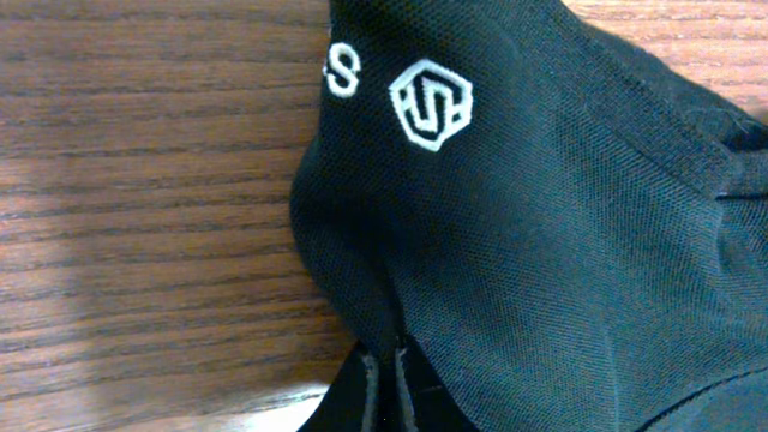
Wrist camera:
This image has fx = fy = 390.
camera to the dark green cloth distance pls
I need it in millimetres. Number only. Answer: 113
